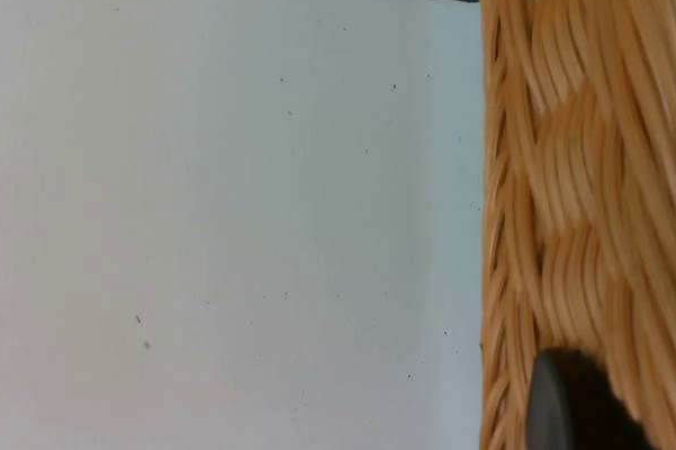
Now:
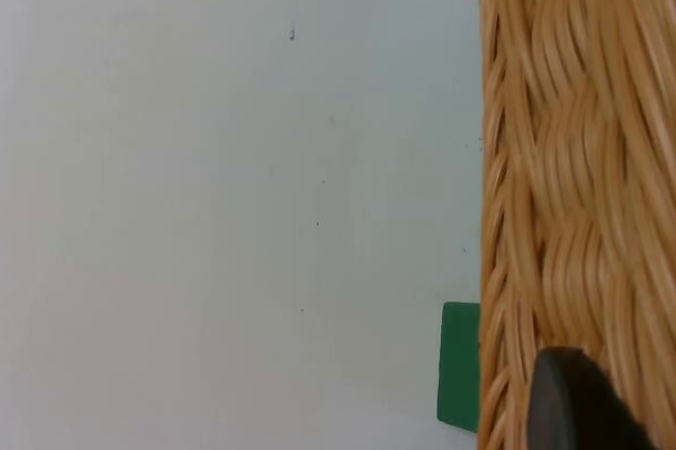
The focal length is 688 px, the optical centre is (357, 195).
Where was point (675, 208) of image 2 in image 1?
moved
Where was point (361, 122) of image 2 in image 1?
out of view
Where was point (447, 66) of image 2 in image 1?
out of view
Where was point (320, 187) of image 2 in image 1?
out of view
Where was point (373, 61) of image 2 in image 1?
out of view
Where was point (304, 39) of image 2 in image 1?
out of view
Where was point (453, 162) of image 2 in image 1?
out of view
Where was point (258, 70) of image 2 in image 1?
out of view
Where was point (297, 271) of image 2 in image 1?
out of view
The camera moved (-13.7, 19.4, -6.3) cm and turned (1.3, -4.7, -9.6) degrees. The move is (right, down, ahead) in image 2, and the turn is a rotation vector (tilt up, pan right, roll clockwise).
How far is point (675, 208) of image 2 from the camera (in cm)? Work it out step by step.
In image 1: it moved, so can't triangulate
Estimated depth ≈ 10.2 cm
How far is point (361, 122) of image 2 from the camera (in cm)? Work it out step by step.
In image 1: out of view, so can't triangulate
Estimated depth ≈ 30.2 cm
